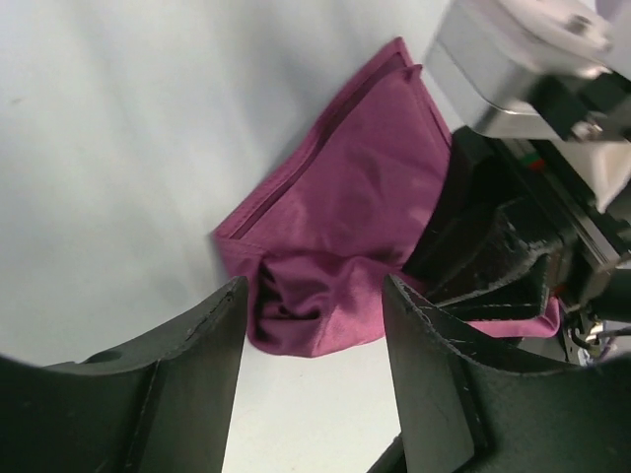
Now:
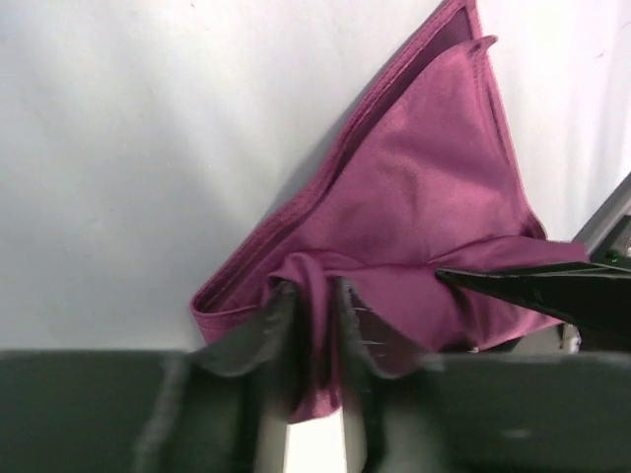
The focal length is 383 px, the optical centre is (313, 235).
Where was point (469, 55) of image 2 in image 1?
[407, 81]
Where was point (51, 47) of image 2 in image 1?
[130, 61]
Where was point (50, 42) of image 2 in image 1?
[129, 59]
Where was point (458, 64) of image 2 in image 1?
[399, 86]
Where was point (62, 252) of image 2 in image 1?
[128, 187]
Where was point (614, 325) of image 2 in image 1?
moved
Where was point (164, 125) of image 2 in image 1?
[193, 112]
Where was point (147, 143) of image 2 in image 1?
[182, 122]
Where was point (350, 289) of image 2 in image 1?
on the gripper
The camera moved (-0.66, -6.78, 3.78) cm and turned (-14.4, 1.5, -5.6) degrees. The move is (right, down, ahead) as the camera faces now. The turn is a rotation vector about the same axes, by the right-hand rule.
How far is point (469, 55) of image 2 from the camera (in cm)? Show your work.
In image 1: (407, 81)
Lens distortion: small
Corrected for the turn = (407, 81) rotated by (14.4, -1.5, 5.6) degrees = (431, -33)
Parallax in y = -33 - 55 = -88 px
Pixels from centre = -33 - 235 = -268 px
Depth = (focal length × move down - pixels from centre × move ahead) / parallax = (383 × (-6.78) - (-268) × 3.78) / (-88) = (-2596.74 - (-1013.04)) / (-88) = -1583.7 / (-88) = 18.0 cm
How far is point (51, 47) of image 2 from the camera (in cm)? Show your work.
In image 1: (130, 61)
Lens distortion: small
Corrected for the turn = (130, 61) rotated by (14.4, -1.5, 5.6) degrees = (110, -100)
Parallax in y = -100 - 47 = -147 px
Pixels from centre = -100 - 235 = -335 px
Depth = (focal length × move down - pixels from centre × move ahead) / parallax = (383 × (-6.78) - (-335) × 3.78) / (-147) = (-2596.74 - (-1266.3)) / (-147) = -1330.44 / (-147) = 9.1 cm
